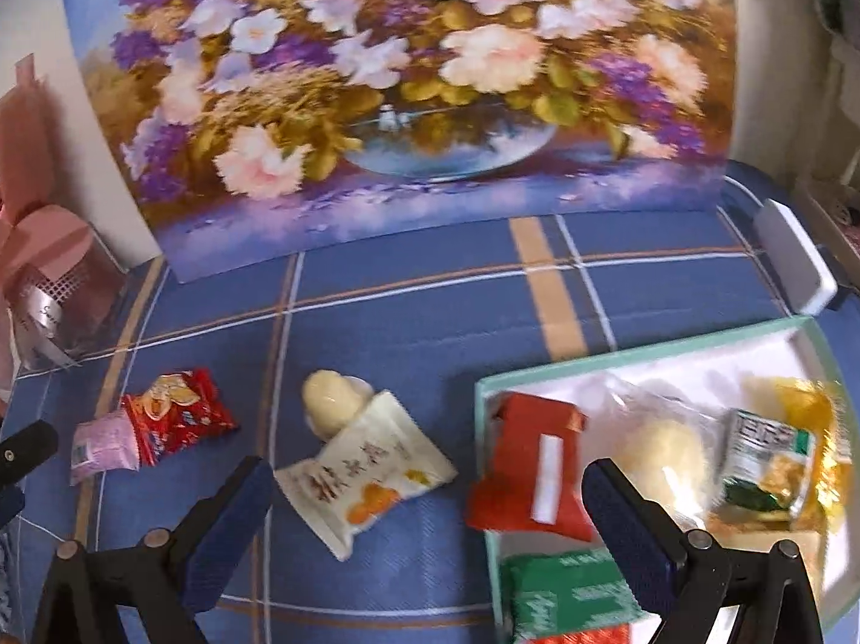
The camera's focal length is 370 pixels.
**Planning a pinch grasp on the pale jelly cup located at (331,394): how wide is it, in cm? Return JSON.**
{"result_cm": 3.7}

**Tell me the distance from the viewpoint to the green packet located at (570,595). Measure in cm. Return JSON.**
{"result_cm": 12.3}

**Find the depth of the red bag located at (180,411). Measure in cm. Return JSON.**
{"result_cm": 21.2}

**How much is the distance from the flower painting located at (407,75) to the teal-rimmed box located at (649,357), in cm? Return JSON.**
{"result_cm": 25.2}

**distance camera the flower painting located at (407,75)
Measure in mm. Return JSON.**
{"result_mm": 215}

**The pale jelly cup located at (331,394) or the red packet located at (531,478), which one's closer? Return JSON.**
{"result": "red packet"}

